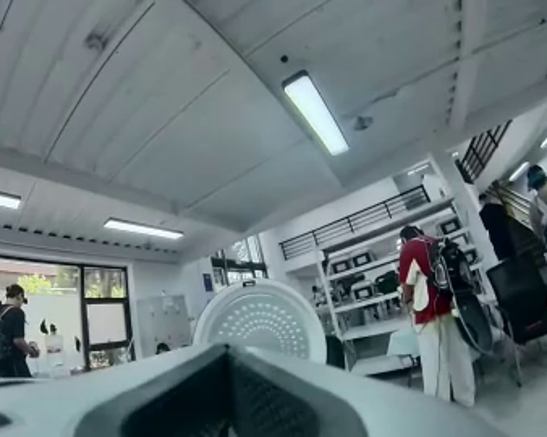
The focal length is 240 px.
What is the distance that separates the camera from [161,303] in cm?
410.4

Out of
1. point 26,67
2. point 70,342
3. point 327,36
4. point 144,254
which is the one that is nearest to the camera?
point 26,67

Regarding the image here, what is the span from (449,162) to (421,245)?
6.933 ft

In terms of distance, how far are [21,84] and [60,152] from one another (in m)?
0.805

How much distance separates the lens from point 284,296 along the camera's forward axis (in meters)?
0.493

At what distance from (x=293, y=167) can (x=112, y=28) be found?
2482mm

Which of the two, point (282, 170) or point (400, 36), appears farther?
point (282, 170)

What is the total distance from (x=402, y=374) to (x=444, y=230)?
1.783 meters

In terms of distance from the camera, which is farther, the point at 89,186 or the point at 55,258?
the point at 55,258

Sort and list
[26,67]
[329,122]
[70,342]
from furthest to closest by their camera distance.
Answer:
[70,342] > [329,122] > [26,67]

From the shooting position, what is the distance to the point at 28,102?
118.2cm

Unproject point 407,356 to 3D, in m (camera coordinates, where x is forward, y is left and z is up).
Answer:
(2.220, -1.420, -1.389)

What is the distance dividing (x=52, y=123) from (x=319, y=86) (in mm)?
2328

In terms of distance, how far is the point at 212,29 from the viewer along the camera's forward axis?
45.40 inches

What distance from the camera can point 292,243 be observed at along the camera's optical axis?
6553 millimetres

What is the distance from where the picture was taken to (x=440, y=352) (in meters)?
1.539

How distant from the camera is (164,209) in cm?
298.9

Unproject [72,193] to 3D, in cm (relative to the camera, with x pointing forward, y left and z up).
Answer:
(206.4, 212.1, 29.3)

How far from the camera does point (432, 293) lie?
1.661m

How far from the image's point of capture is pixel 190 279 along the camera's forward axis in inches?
199.28

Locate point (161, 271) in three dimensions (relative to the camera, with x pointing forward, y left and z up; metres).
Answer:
(4.563, 2.277, -1.081)

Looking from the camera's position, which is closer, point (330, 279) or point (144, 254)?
point (330, 279)

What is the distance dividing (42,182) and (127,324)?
3.199 m
